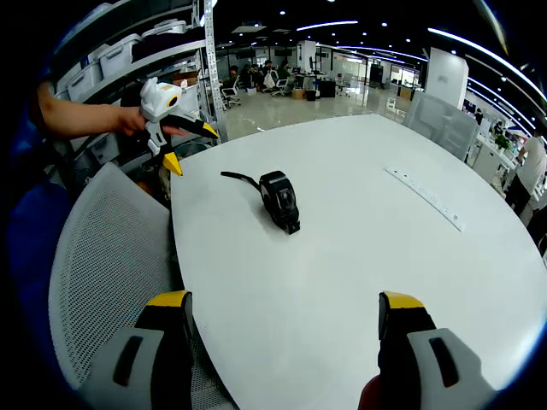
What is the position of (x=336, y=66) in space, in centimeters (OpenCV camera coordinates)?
(177.6, -457.8, 424.6)

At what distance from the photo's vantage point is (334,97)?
444.7 cm

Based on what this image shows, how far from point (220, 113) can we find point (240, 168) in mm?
703

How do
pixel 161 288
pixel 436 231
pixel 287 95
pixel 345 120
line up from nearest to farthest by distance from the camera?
1. pixel 161 288
2. pixel 436 231
3. pixel 345 120
4. pixel 287 95

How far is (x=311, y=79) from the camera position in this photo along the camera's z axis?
13.551 ft

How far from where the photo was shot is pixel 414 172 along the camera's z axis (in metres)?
0.459

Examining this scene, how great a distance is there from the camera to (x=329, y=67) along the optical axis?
14.113 ft

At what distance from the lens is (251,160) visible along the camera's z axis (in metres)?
0.520

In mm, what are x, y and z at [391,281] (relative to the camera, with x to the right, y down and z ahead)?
(183, 120, 244)

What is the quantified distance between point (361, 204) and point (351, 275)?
0.560 feet

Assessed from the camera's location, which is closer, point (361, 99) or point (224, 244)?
point (224, 244)

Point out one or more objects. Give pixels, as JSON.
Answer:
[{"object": "mesh chair", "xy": [102, 257]}]

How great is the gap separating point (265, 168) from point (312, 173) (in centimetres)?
12.7

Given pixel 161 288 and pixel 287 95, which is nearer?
pixel 161 288

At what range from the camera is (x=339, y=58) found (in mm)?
4054

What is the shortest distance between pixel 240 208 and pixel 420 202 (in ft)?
1.474

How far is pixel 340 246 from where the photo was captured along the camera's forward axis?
0.302 meters

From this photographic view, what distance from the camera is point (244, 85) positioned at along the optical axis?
4.976 meters
